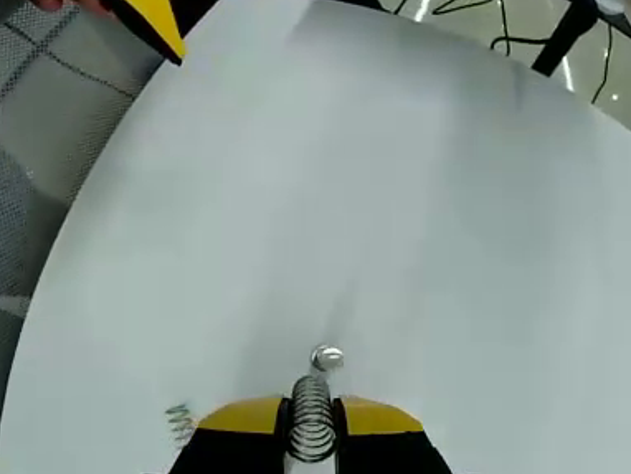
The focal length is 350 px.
[INFO] the surface at 43,27 range from camera: 188 mm.
[INFO] the surface at 22,227 range from camera: 229 mm.
[INFO] the small spring at 311,421 range from camera: 103 mm.
[INFO] the surface at 483,284 range from camera: 229 mm.
[INFO] the surface at 227,126 range from camera: 264 mm.
[INFO] the surface at 134,355 range from camera: 202 mm.
